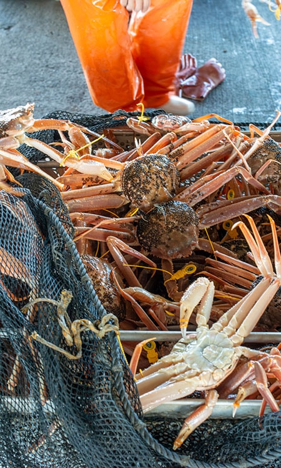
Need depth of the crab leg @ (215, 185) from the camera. 1538 millimetres.
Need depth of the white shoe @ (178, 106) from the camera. 2714 millimetres.
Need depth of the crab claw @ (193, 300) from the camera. 1187 millimetres.
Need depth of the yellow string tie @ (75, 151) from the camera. 1478 millimetres.
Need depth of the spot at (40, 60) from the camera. 3203 millimetres.
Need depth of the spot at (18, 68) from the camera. 3143 millimetres.
